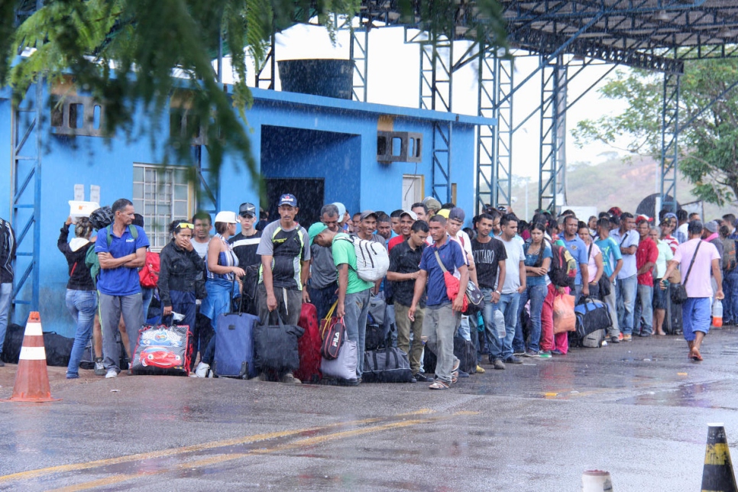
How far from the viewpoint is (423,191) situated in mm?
21422

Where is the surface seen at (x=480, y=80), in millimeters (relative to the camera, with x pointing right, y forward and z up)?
(292, 2775, 432)

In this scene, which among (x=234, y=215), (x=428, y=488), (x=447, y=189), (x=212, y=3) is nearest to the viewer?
(x=212, y=3)

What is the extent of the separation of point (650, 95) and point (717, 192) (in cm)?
590

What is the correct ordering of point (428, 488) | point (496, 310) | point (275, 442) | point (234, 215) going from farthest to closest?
point (496, 310)
point (234, 215)
point (275, 442)
point (428, 488)

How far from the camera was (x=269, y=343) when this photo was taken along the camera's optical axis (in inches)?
429

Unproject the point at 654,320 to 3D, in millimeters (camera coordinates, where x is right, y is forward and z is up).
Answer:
(4991, 18578, -1303)

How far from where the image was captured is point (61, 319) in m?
13.7

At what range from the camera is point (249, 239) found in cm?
1222

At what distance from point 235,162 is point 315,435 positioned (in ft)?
19.6

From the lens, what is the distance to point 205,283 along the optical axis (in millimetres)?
11914

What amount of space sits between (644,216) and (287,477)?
1187 centimetres

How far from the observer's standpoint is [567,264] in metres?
14.5

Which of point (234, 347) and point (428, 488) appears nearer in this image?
point (428, 488)

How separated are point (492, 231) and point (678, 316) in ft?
17.1

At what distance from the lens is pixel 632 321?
1744 cm

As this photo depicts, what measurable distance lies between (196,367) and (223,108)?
9377mm

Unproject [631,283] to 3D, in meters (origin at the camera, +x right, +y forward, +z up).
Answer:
(4.20, 16.98, -0.59)

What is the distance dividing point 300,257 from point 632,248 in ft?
24.7

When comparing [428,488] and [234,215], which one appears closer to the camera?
[428,488]

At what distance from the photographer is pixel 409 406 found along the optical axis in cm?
976

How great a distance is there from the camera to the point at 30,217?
13.3 meters

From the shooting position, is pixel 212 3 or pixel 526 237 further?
pixel 526 237
